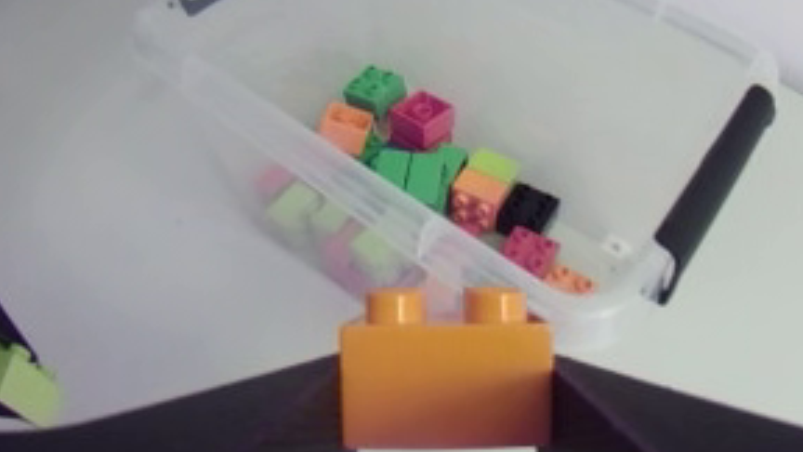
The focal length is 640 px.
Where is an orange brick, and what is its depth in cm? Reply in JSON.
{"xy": [441, 383], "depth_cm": 9.2}
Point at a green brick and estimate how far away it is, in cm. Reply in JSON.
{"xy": [375, 90], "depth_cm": 43.0}
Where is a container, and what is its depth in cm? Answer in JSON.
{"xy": [609, 90], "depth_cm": 34.3}
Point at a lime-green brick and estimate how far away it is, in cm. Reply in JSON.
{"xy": [1, 372], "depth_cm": 17.8}
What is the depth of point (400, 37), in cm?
42.3
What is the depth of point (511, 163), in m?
0.417
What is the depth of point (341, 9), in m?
0.410
